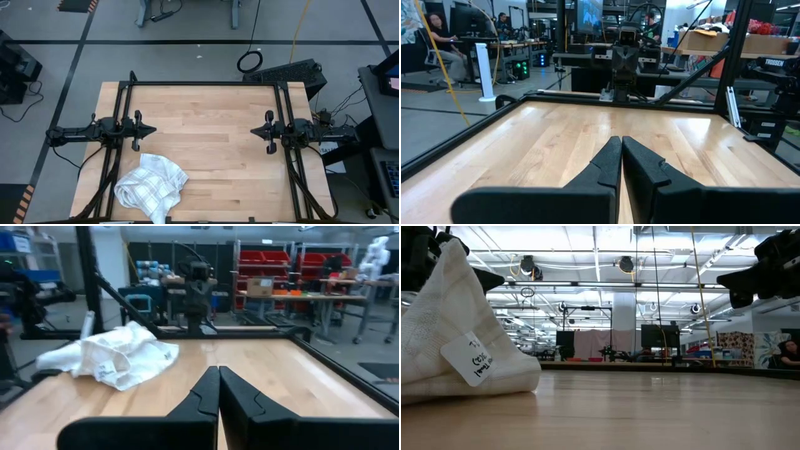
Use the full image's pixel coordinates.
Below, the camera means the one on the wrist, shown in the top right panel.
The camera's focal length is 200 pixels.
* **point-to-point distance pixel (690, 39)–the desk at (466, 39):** 433.1cm.
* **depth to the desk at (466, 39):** 415.9cm.
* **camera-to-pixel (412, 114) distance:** 288.8cm.
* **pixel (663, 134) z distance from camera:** 55.9cm.
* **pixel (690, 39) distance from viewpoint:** 215.6cm.
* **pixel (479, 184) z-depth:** 34.0cm.
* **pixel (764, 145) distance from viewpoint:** 52.3cm.
